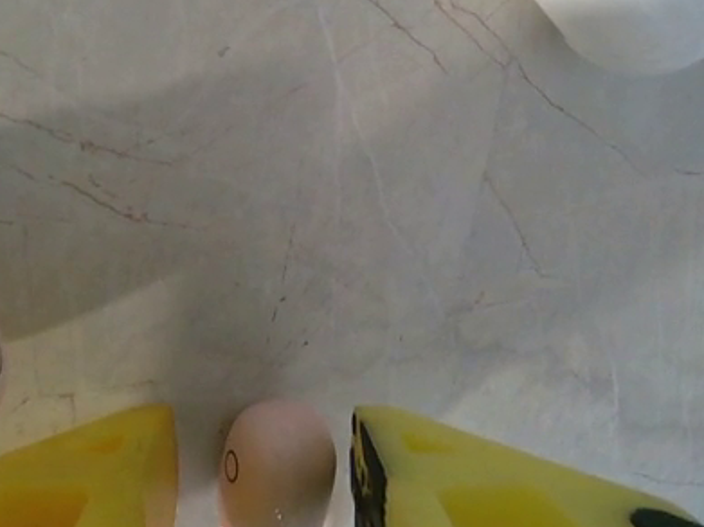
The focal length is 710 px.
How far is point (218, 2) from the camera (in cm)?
8.0
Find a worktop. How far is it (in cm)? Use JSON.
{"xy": [225, 11], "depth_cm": 8.1}
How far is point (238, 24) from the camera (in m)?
0.082
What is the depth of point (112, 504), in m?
0.065
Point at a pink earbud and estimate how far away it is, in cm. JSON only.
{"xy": [276, 477], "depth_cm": 8.8}
